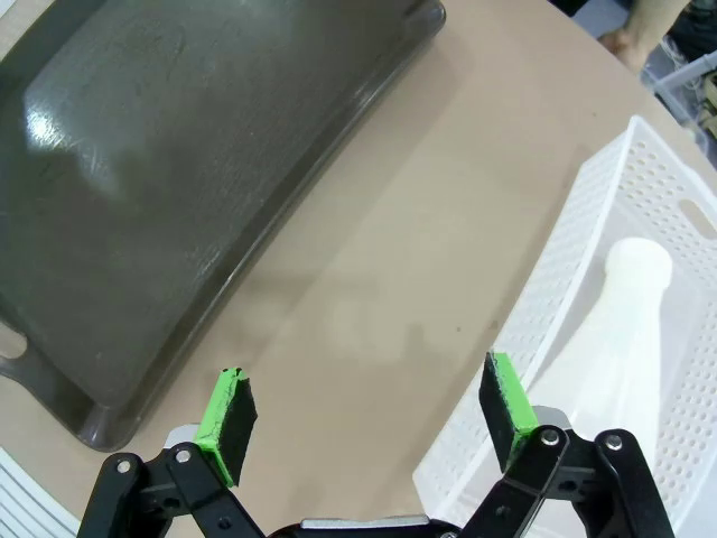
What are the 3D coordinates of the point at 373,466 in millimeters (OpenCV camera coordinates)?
(9, 121, 241)

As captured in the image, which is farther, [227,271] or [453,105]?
[453,105]

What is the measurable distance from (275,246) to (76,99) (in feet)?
0.643

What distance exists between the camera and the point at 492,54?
279 millimetres

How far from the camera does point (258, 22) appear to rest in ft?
0.825

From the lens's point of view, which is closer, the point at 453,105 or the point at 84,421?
the point at 84,421

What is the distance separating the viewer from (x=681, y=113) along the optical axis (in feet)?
3.221

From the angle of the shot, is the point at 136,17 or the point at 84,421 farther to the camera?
the point at 136,17

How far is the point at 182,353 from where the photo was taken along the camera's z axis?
23.0 cm

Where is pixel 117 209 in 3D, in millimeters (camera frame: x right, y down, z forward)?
(-158, -45, 230)

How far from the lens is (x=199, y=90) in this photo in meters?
0.243

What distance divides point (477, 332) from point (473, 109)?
0.159m

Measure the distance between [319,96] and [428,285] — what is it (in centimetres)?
14.4

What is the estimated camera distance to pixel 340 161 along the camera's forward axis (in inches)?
10.06

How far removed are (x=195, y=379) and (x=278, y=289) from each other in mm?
77

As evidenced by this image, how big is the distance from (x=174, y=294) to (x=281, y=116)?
0.436 feet

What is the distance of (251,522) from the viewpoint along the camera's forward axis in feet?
0.230

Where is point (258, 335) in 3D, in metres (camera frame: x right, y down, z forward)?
(-0.061, 0.035, 0.239)

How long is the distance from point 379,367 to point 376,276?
56 millimetres

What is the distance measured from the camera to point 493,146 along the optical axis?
27.1cm

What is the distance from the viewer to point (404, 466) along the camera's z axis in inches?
9.61
